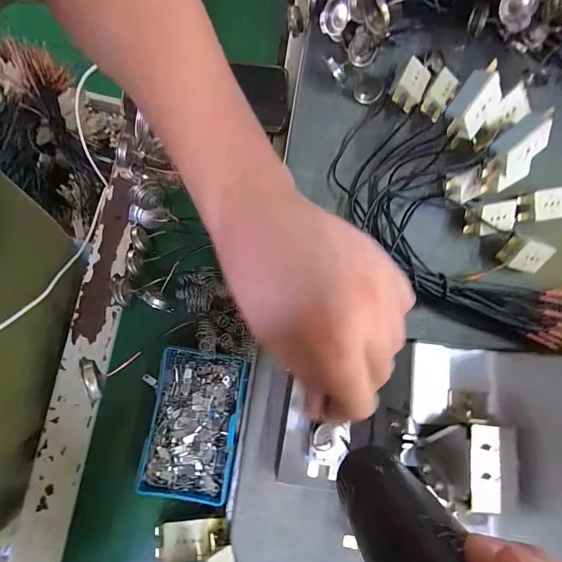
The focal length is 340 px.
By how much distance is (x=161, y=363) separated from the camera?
286mm

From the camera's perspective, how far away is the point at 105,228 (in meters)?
0.323

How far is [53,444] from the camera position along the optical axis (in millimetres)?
284

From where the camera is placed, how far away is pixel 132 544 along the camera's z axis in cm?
27.6

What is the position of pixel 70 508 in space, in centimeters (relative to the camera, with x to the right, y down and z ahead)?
(-17.2, 18.6, 27.6)

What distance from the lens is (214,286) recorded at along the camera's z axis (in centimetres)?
30.5

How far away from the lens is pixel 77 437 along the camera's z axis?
0.943 feet

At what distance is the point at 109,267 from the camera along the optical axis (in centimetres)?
31.6

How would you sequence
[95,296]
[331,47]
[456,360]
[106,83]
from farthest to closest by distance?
[106,83] > [331,47] > [95,296] > [456,360]

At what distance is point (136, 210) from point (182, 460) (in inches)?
8.77

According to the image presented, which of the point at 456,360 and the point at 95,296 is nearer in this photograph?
the point at 456,360

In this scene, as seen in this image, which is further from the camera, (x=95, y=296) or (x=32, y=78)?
(x=32, y=78)

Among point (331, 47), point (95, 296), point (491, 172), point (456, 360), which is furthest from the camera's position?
point (331, 47)

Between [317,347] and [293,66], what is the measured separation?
13.97 inches

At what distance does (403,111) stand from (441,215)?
0.108m

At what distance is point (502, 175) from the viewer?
0.275 m

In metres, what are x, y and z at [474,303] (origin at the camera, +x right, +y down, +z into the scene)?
(0.165, 0.019, 0.290)

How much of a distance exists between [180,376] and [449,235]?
0.932 ft

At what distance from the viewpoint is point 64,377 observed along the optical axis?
11.62 inches

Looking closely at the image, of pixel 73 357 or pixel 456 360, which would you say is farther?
pixel 73 357

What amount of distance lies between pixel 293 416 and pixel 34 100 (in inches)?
29.04

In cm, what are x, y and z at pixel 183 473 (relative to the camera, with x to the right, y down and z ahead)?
(-8.0, 15.8, 27.8)

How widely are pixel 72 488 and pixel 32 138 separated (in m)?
0.630
